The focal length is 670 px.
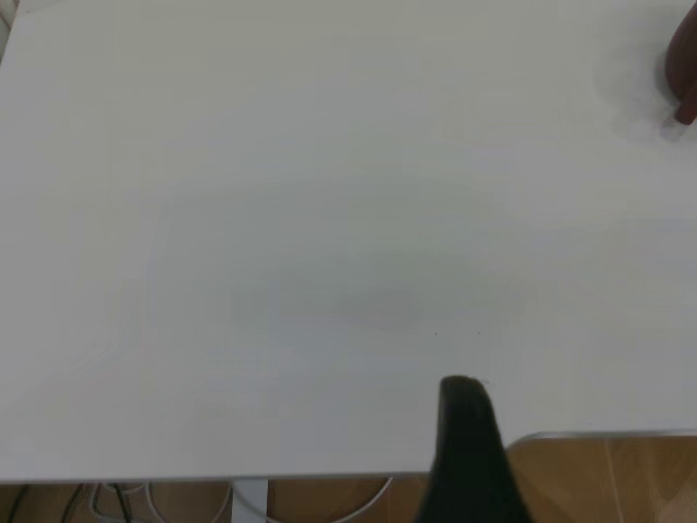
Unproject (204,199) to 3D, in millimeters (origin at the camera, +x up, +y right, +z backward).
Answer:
(56, -122, -537)

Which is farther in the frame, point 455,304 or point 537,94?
point 537,94

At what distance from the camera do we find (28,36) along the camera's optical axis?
61.1 centimetres

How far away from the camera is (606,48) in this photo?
0.60 m

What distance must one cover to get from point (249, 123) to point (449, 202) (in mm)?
182

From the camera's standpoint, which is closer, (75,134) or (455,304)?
(455,304)

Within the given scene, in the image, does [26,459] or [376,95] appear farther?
[376,95]

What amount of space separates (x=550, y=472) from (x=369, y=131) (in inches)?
32.35

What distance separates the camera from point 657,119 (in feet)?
1.85

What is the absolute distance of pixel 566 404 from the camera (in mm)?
464

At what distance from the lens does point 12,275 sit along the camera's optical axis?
51.1 centimetres

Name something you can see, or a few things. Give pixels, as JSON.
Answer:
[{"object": "red cup", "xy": [684, 65]}]

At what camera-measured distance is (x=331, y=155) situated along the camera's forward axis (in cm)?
55.3

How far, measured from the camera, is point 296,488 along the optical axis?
3.894 feet

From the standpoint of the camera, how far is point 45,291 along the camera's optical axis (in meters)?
0.51

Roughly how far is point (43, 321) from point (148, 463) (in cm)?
13.6

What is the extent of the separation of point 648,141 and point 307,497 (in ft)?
2.85

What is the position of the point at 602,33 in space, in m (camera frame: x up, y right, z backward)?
(0.212, 0.221, -0.604)
